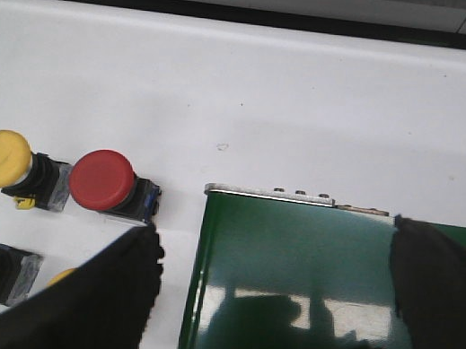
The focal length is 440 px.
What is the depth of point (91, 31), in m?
0.386
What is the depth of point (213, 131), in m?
0.356
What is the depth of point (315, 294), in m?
0.252
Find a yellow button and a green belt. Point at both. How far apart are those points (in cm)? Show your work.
Yellow button: pixel (6, 157), depth ≈ 26.9 cm
Green belt: pixel (292, 261), depth ≈ 25.8 cm
Difference in the image plane ≈ 18.2 cm
Depth difference = 26.9 - 25.8 = 1.1 cm
Distance = sqrt(difference in the image plane^2 + depth difference^2) = sqrt(18.2^2 + 1.1^2) = 18.2 cm
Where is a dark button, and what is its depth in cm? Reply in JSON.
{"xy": [0, 269], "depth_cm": 27.9}
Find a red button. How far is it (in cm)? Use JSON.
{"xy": [101, 180], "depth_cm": 26.4}
